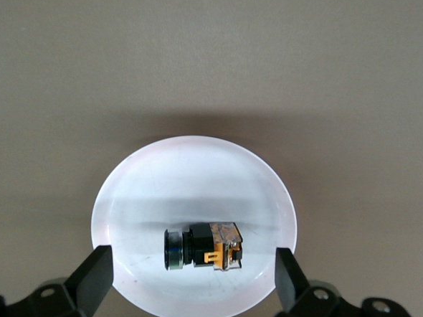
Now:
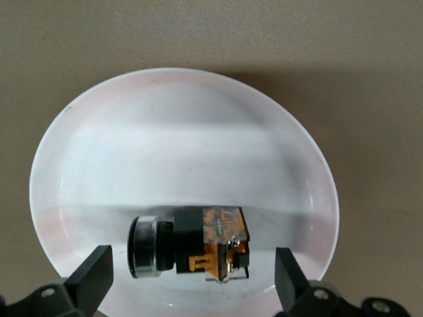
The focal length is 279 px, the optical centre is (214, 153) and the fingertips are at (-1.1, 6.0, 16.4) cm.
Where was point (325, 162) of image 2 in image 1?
[287, 192]
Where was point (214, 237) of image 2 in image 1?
[220, 240]
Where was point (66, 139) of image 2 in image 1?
[119, 177]
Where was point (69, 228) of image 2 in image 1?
[112, 238]
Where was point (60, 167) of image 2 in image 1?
[111, 196]
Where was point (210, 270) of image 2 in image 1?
[217, 262]
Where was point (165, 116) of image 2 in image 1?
[187, 162]
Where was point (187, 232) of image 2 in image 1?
[203, 238]
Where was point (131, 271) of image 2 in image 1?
[166, 264]
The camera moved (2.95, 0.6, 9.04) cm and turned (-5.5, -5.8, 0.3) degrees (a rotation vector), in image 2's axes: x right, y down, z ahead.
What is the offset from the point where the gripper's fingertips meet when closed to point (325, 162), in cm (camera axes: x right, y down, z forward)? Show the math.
Same point in image 1: (287, 192)
Lens distortion: small
Corrected for the turn = (287, 192) rotated by (5.5, 5.8, -0.3) degrees = (317, 165)
Parallax in x = 317 - 325 = -8 px, too small to triangulate
Depth by eye: about 14.5 cm
Right of the camera = (x - centre x) * depth / focal length = (325 - 214) * 14.5 / 279 = 5.8 cm
Down from the camera = (y - centre y) * depth / focal length = (162 - 153) * 14.5 / 279 = 0.5 cm
From the fingertips = (right, down, depth) - fingertips = (5.8, 0.5, 14.5) - (-1.1, 6.0, 16.4) = (6.9, -5.5, -1.9) cm
Between the fingers? no
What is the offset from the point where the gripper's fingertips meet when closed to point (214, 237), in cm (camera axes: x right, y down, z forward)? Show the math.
Same point in image 1: (220, 240)
Lens distortion: small
Corrected for the turn = (220, 240) rotated by (5.5, 5.8, -0.3) degrees = (248, 212)
Parallax in x = 248 - 214 = 34 px
Pixels from centre = 248 - 214 = 34 px
Depth = (focal length * move right - pixels from centre * move ahead) / parallax = (279 * 2.95 - 34 * 9.04) / 34 = (823.05 - 307.36) / 34 = 515.69 / 34 = 15.2 cm
Right of the camera = (x - centre x) * depth / focal length = (214 - 214) * 15.2 / 279 = 0.0 cm
Down from the camera = (y - centre y) * depth / focal length = (237 - 153) * 15.2 / 279 = 4.6 cm
From the fingertips = (right, down, depth) - fingertips = (0.0, 4.6, 15.2) - (-1.1, 6.0, 16.4) = (1.1, -1.4, -1.2) cm
Between the fingers? maybe
